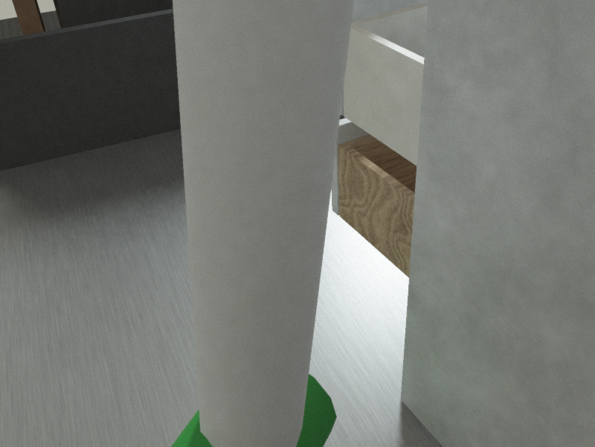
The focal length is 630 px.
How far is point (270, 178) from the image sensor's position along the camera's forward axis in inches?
11.15

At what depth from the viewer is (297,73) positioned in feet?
0.833

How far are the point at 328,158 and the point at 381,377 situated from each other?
43.1 centimetres

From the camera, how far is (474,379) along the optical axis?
1.689 ft

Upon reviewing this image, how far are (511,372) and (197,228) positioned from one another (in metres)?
0.278

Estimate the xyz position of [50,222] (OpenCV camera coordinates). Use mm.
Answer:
(-368, -2, 939)

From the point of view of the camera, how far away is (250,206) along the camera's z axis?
0.294 metres

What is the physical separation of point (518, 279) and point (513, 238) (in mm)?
30

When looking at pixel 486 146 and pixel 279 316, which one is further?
pixel 486 146

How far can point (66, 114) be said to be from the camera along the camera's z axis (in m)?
1.060

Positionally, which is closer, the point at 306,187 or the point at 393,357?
the point at 306,187

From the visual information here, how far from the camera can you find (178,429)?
0.637 metres

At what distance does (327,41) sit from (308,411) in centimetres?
31.7

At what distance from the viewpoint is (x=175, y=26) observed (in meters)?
0.262

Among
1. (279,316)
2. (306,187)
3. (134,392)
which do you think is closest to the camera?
(306,187)

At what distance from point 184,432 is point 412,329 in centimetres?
22.5

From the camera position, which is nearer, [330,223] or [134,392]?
[134,392]

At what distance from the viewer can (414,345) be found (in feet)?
1.919

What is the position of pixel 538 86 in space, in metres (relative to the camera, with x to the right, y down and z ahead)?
(0.135, -0.077, 0.354)

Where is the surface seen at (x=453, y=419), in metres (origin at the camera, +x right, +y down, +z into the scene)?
(0.140, 0.177, 0.569)

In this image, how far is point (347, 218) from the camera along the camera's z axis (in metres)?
0.666

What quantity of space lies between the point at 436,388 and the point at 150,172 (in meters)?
0.635

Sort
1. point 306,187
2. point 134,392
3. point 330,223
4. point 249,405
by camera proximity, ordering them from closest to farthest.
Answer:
point 306,187, point 249,405, point 134,392, point 330,223
